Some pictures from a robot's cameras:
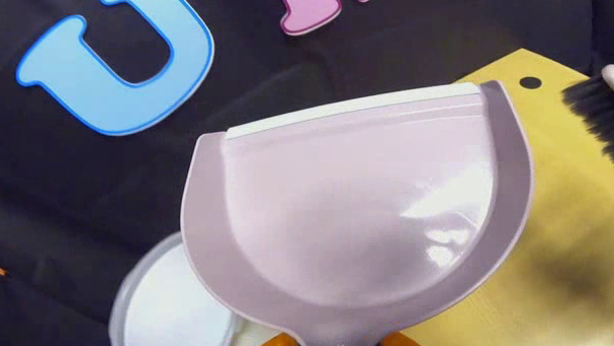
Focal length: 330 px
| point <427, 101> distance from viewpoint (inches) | 6.1 |
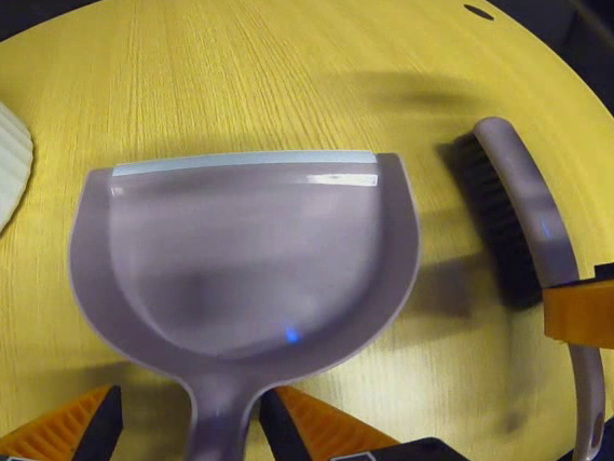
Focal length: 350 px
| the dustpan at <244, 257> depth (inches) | 7.0 |
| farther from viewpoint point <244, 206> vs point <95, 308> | point <244, 206> |
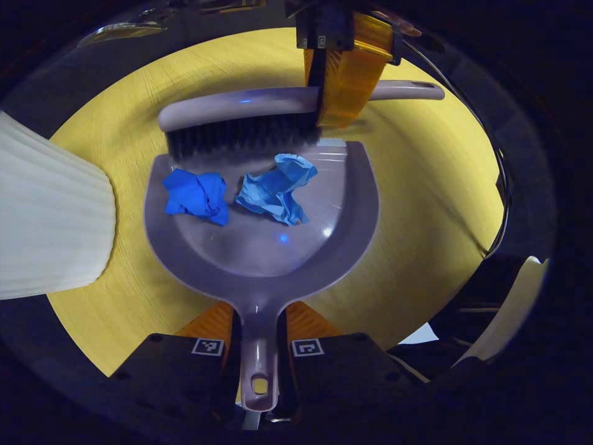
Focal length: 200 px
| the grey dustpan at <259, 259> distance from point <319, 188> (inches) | 3.3 |
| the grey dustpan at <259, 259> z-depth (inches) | 6.1 |
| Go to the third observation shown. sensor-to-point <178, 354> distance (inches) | 2.1 |
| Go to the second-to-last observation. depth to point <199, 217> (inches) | 7.0 |
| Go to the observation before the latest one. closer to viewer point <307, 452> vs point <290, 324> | point <307, 452> |
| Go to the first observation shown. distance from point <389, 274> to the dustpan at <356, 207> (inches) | 1.6 |
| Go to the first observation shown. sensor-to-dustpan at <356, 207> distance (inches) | 6.0 |
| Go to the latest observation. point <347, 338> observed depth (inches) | 3.1 |
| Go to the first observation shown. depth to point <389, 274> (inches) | 5.4 |
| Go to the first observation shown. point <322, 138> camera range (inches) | 6.5 |
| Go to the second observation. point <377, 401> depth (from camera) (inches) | 6.7 |
